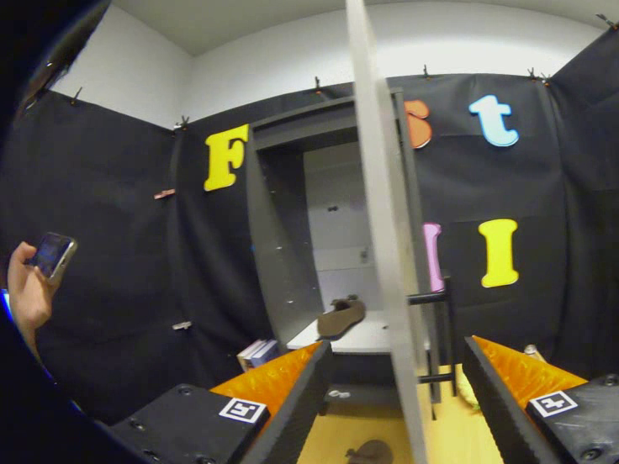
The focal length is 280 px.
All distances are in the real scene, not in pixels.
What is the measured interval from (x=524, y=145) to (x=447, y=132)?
1.186 feet

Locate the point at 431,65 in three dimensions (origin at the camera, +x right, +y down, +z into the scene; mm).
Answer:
(505, -931, 998)

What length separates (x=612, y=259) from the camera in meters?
0.54

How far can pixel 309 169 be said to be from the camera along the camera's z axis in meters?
0.83

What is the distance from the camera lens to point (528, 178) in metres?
0.86

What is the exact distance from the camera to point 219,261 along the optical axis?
108.2cm

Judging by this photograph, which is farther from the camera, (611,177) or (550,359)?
(550,359)

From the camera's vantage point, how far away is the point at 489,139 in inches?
35.60

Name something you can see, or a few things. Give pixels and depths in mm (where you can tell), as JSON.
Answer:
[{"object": "grey shoe cabinet", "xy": [285, 249], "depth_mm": 676}, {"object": "phone", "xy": [51, 254]}, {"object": "white shelf", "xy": [365, 340]}, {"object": "black bar handle", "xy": [452, 335]}, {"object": "wooden floor", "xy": [466, 459]}]

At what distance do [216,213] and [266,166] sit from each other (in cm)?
55.3

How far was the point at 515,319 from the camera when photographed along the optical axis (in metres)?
0.89

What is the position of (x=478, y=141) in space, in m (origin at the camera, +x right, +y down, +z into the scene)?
(0.672, -0.442, 0.927)

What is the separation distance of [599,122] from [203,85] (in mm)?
1912

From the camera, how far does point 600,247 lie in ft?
2.02

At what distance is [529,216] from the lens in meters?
0.86

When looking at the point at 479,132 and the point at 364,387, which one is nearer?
the point at 364,387

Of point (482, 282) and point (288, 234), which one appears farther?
point (482, 282)

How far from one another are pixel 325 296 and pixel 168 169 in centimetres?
98.0
